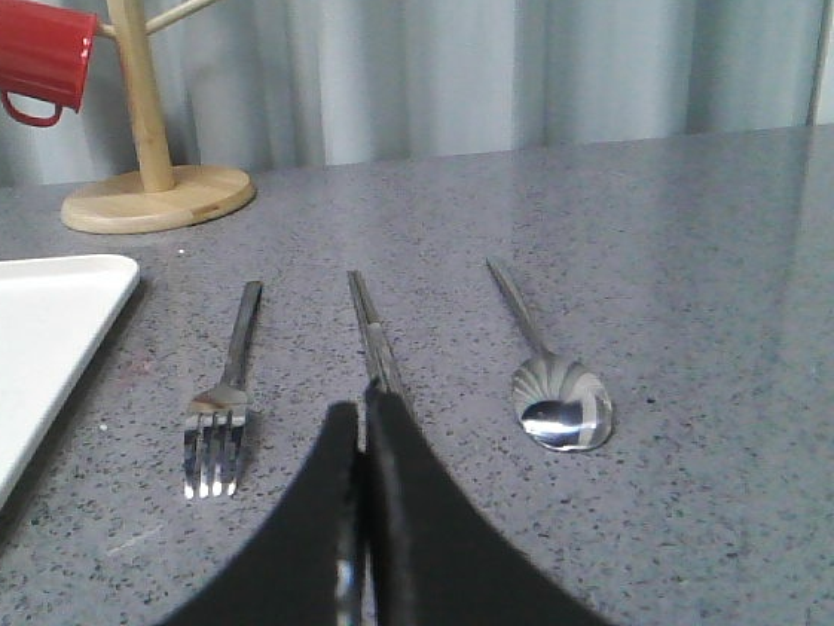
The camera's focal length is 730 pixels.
From this camera angle, which side of the spoon at pixel (564, 409) should you search to find the fork at pixel (214, 426): left or right?
A. right
B. left
B. left
Is the fork at pixel (214, 426) in the direction the gripper goes when it moves left in the camera image?
A. yes
B. no
A. yes
Seen through the back of a slide of this image, which side holds the spoon at pixel (564, 409), left or right?
A. left
B. right
A. left
